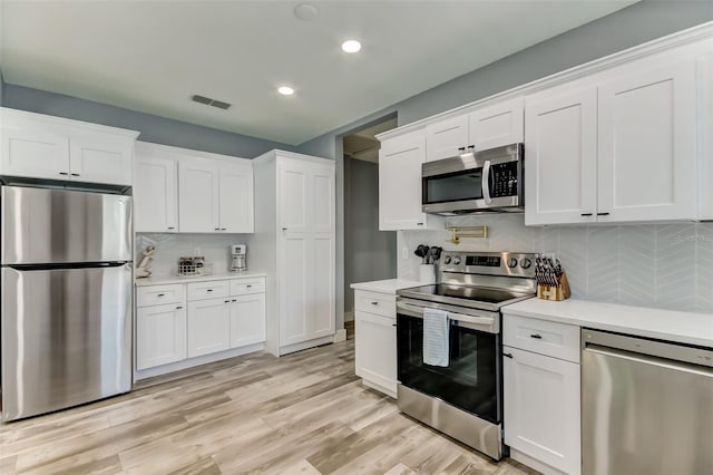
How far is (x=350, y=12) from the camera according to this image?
2.19 metres

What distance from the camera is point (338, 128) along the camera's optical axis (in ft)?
14.4

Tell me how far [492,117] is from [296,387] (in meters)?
2.82

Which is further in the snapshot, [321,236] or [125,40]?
[321,236]

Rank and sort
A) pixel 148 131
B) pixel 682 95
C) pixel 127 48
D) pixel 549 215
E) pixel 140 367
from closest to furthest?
pixel 682 95 → pixel 549 215 → pixel 127 48 → pixel 140 367 → pixel 148 131

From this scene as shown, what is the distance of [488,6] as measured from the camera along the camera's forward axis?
7.01 feet

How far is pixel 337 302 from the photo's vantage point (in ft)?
14.6

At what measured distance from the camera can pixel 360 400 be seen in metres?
2.82

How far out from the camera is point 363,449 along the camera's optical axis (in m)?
2.16

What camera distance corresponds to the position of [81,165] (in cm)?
287

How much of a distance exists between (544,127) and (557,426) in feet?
5.85

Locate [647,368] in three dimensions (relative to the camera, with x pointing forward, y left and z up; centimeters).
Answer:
(152, -133, -60)

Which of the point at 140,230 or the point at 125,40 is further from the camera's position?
the point at 140,230

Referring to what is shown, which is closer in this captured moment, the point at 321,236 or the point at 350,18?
the point at 350,18

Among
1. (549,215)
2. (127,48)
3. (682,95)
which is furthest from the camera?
(127,48)

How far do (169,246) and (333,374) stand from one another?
246 cm

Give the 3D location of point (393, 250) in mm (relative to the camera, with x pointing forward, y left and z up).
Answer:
(6457, -725, -249)

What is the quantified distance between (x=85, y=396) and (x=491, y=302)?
11.0 ft

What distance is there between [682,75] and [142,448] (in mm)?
3802

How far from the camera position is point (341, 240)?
14.8 feet

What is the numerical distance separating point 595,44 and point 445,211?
1508mm

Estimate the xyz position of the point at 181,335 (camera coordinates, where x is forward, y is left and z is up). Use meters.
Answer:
(3.50, 1.85, -1.03)

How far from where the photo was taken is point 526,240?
2.56 m
